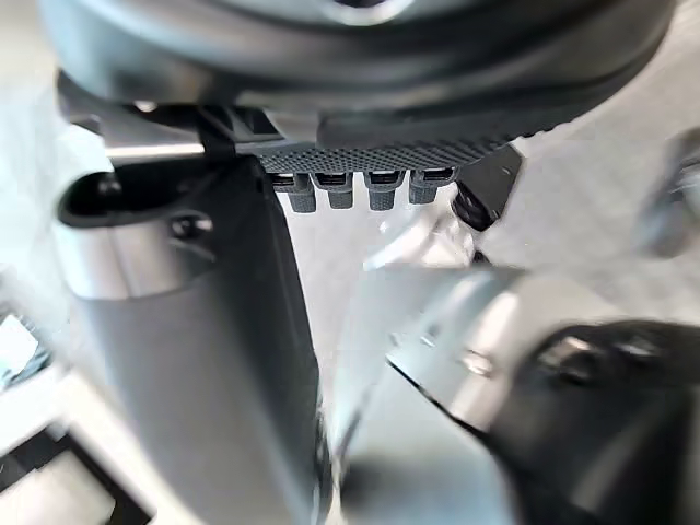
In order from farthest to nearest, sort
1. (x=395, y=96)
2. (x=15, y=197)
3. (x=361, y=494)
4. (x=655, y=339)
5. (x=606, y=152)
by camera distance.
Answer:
(x=15, y=197) > (x=606, y=152) > (x=361, y=494) > (x=655, y=339) > (x=395, y=96)

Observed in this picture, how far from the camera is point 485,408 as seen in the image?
0.096m

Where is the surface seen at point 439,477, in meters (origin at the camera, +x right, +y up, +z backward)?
(0.024, -0.060, -0.095)

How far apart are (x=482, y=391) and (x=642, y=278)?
0.592m

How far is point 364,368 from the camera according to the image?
0.500 feet

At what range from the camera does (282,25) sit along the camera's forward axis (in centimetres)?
3.9

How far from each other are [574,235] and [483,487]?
565mm

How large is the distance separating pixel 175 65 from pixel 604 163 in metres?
0.606

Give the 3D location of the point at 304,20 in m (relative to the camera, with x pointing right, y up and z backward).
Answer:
(-0.006, 0.030, -0.039)

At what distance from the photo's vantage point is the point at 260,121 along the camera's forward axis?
5.6 centimetres

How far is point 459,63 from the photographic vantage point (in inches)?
1.74

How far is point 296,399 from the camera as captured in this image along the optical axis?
0.217 feet

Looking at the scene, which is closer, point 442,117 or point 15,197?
point 442,117

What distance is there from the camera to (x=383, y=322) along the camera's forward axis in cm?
16.4

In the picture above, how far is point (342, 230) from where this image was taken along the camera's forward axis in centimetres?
69.6

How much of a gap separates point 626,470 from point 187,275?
9.1 centimetres

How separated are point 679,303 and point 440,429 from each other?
0.633 m

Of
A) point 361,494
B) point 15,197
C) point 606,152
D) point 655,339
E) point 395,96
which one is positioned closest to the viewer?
point 395,96

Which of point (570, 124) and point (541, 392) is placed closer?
point (541, 392)

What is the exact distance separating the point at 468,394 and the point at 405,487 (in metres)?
0.035

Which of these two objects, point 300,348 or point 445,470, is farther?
point 445,470

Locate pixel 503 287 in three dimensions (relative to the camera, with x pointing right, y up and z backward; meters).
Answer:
(0.049, -0.006, -0.111)

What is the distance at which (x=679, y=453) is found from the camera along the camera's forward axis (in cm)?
6.4
